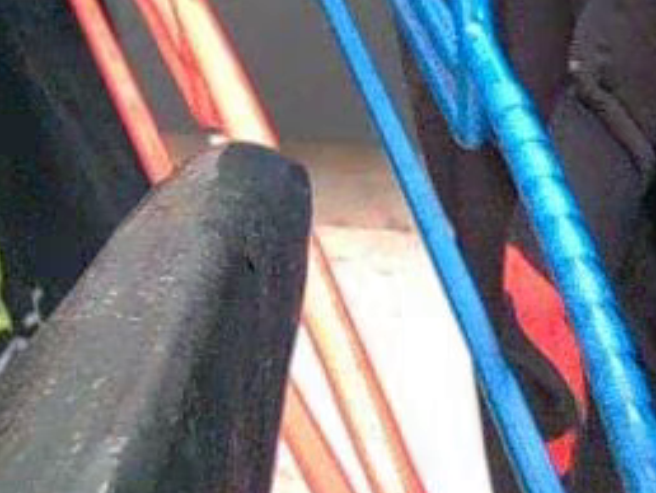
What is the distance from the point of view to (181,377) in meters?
0.068

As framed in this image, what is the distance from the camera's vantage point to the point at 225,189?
0.086 meters

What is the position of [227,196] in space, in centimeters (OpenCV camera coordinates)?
(-0.8, -0.4, 8.5)

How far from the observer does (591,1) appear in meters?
0.279

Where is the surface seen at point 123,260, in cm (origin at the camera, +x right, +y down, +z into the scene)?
(-1.4, 0.1, 7.7)

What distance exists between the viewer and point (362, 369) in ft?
0.591

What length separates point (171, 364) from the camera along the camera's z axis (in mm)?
68

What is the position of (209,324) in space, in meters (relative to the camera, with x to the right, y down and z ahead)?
(-0.008, 0.005, 0.072)

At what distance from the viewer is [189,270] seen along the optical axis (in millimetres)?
75

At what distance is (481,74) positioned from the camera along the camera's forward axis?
0.704ft

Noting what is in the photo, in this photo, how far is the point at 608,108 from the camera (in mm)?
273

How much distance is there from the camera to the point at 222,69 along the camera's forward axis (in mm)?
213
